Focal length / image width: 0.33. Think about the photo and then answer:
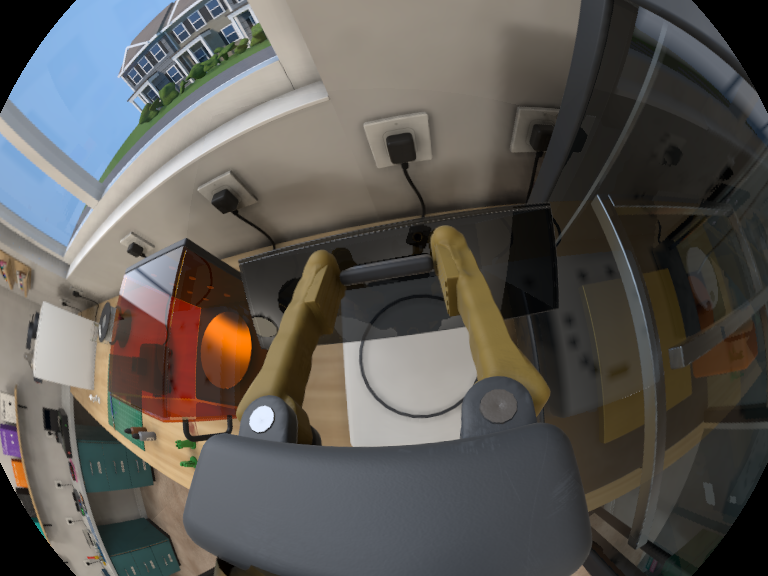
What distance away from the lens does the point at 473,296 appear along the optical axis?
86mm

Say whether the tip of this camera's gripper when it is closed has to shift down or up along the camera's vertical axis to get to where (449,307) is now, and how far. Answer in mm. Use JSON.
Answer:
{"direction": "down", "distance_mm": 22}

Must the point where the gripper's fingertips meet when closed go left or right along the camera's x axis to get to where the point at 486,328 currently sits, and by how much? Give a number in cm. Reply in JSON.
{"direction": "right", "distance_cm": 3.1}

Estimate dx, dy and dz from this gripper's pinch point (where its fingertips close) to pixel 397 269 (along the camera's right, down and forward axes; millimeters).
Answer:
(6, 4, -9)

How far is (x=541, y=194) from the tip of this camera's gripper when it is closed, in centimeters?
18.2

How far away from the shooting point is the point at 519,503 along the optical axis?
0.083 ft

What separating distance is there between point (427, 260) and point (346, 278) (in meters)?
0.042

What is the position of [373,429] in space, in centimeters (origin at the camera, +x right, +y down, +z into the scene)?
(-1.4, 18.8, 30.2)

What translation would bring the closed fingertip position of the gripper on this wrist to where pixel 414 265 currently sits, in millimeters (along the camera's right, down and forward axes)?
(14, 2, -10)

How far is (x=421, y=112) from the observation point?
26.7 centimetres

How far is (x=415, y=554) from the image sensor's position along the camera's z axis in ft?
0.075

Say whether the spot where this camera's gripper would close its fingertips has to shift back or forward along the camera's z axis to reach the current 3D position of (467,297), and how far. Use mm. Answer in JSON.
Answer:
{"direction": "back", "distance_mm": 47}

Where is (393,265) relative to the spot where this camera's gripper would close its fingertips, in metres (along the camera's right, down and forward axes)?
(0.004, 0.002, -0.008)

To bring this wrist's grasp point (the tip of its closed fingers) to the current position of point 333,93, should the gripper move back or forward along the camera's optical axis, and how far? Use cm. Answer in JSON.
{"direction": "forward", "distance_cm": 10.0}

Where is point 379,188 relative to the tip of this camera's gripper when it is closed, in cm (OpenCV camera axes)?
(-0.8, -15.5, 27.3)

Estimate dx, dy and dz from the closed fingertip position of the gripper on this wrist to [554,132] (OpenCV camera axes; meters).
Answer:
(0.136, -0.112, 0.010)

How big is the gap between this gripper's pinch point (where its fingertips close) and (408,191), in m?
0.326

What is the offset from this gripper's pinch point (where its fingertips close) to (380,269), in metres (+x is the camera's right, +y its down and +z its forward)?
(-0.003, 0.004, -0.007)
